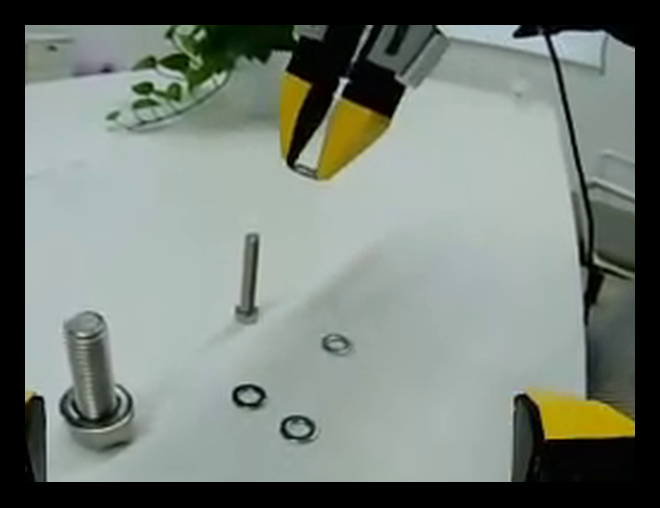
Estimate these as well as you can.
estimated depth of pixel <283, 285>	376mm.
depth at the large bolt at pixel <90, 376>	195mm.
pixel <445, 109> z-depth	1260mm.
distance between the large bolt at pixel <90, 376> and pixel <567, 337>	323mm.
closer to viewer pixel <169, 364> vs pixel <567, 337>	Pixel <169, 364>.
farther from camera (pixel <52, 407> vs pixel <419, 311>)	Pixel <419, 311>.
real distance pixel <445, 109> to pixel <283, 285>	1026mm.
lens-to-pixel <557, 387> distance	297mm.
